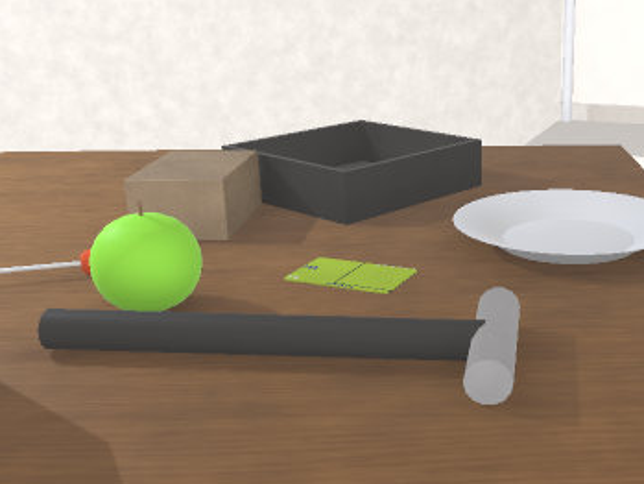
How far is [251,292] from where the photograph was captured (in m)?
0.677

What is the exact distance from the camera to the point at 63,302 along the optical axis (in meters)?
0.682

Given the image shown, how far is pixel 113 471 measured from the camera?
0.455 meters

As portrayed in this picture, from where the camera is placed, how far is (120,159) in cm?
112.9

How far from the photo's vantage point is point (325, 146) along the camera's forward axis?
1022 millimetres

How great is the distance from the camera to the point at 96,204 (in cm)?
93.8

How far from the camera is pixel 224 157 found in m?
0.867

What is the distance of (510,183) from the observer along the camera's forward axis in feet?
3.098

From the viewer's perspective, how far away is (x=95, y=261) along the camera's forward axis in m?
0.630

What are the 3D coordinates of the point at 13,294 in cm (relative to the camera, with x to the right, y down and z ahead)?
(-21.3, 3.8, 70.3)
